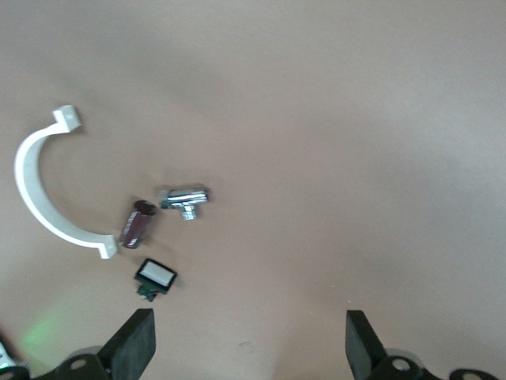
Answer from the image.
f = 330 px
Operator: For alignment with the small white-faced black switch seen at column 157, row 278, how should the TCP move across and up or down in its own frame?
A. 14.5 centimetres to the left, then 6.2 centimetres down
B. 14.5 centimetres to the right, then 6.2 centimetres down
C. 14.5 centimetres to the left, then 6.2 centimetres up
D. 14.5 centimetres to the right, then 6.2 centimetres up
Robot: A.
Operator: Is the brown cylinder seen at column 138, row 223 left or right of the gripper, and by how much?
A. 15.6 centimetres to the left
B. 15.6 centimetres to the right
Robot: A.
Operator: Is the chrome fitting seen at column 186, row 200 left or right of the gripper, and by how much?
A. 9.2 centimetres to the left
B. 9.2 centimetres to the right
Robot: A.
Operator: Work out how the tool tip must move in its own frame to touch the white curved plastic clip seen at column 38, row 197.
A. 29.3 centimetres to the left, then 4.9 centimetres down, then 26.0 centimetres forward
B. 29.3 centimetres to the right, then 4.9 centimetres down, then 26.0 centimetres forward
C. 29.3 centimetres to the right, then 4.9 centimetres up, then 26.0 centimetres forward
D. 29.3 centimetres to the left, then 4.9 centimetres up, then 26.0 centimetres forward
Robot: D.
